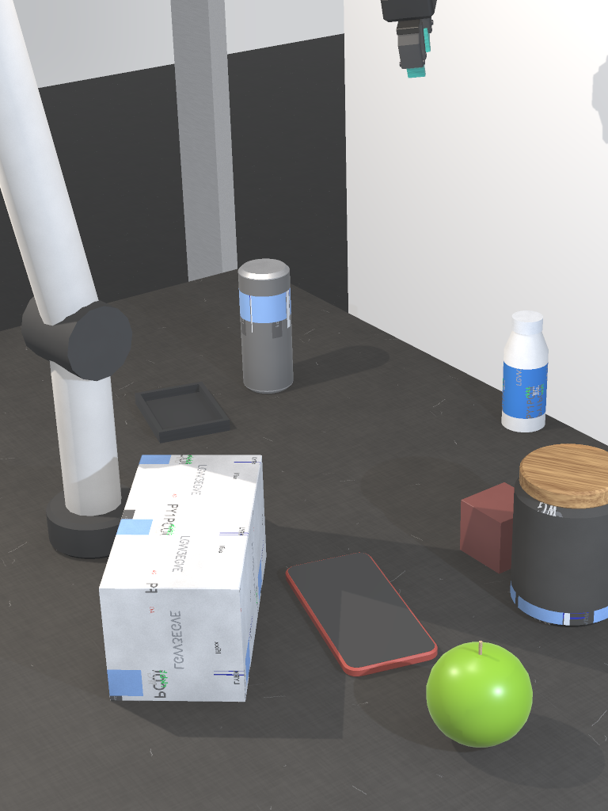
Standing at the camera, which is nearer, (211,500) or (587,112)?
(211,500)

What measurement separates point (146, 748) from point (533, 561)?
331 mm

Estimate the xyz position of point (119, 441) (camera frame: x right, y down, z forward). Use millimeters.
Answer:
(-183, 36, 1503)

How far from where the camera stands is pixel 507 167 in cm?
172.0

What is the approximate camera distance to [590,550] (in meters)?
1.155

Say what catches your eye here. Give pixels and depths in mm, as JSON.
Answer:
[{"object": "phone", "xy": [360, 614], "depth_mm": 1202}, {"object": "bottle", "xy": [525, 374], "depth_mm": 1469}]

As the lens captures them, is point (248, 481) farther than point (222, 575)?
Yes

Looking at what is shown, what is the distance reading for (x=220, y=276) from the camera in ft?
6.256

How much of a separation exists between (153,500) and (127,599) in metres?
0.125

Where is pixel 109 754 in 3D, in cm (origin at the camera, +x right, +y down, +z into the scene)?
(-13.7, 24.6, 106.8)

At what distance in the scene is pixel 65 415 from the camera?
1263mm

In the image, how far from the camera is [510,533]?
1255 mm

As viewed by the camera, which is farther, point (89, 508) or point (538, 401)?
point (538, 401)

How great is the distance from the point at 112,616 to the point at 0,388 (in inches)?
23.22

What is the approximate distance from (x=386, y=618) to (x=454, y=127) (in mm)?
773

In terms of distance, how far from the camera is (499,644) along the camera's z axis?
1.175 m

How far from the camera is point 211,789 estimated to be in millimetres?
1031

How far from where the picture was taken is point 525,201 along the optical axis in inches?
67.32
